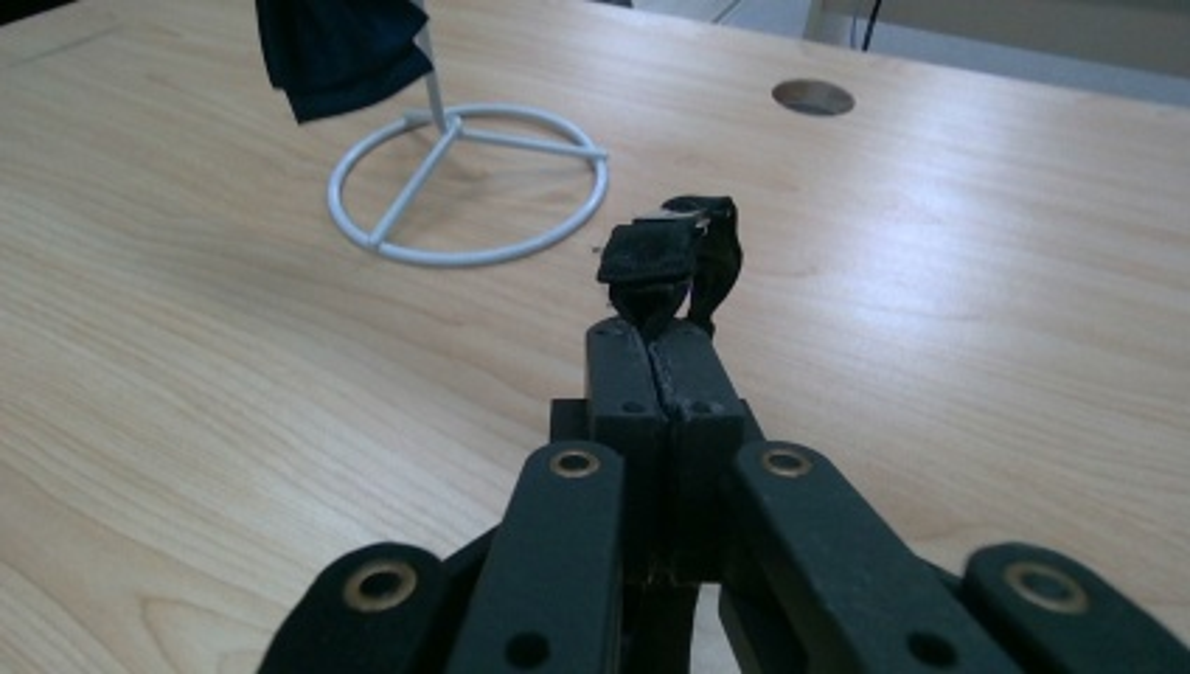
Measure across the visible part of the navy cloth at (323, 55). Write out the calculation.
Physical size: about 4.6 cm
Edges: (265, 63), (416, 45)
Size in the image = sqrt((416 - 265)^2 + (63 - 45)^2) = 152 px
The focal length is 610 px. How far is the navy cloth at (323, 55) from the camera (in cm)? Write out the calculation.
Depth = focal length * physical size / size in the image = 610 * 4.6 / 152 = 18.5 cm
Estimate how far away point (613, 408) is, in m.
0.083
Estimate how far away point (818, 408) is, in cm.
21.4
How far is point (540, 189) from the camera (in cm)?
30.1
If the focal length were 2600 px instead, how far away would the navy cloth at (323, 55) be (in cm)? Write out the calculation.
Depth = focal length * physical size / size in the image = 2600 * 4.6 / 152 = 78.7 cm
